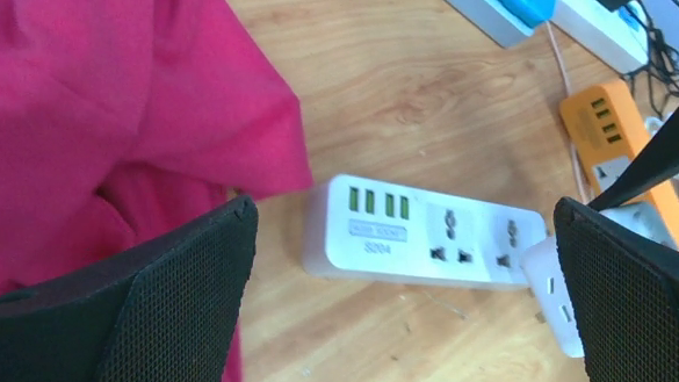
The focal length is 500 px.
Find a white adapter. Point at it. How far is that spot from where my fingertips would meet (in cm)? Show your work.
Where the fingertips would meet: at (402, 207), depth ~ 14.9 cm
White adapter: at (390, 232), depth ~ 26.6 cm
Forward = object depth - fingertip depth = 26.6 - 14.9 = 11.7 cm
Right of the fingertips ~ -0.7 cm
Down from the fingertips ~ 2.8 cm
Straight-line distance = sqrt(forward**2 + right**2 + down**2) = sqrt(11.7**2 + (-0.7)**2 + 2.8**2) = 12.1 cm
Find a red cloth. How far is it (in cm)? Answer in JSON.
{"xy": [100, 101], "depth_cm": 15.5}
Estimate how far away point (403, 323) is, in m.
0.287
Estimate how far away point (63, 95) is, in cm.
14.4
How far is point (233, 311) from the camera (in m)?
0.134
